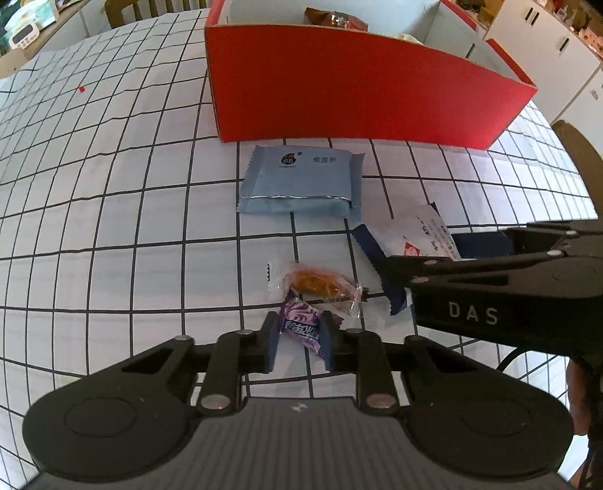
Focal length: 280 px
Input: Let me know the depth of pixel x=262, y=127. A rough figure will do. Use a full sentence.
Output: The image puts pixel x=262, y=127 at a depth of 8 inches.
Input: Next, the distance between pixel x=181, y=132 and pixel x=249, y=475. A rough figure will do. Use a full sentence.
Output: The estimated distance from pixel x=249, y=475 to pixel x=181, y=132 is 10 inches.
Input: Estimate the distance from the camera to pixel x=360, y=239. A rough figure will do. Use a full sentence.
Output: Measured from the camera, pixel x=360, y=239 is 7 inches away.
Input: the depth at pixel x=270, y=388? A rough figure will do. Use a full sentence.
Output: The distance from the camera to pixel x=270, y=388 is 6 inches.
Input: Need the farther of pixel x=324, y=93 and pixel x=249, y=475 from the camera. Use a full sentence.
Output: Of pixel x=324, y=93 and pixel x=249, y=475, the one sitting further away is pixel x=324, y=93.
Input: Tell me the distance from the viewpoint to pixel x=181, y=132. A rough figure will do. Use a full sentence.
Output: The depth at pixel x=181, y=132 is 8 inches.
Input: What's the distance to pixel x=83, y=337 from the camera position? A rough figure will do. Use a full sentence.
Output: Measured from the camera, pixel x=83, y=337 is 6 inches away.
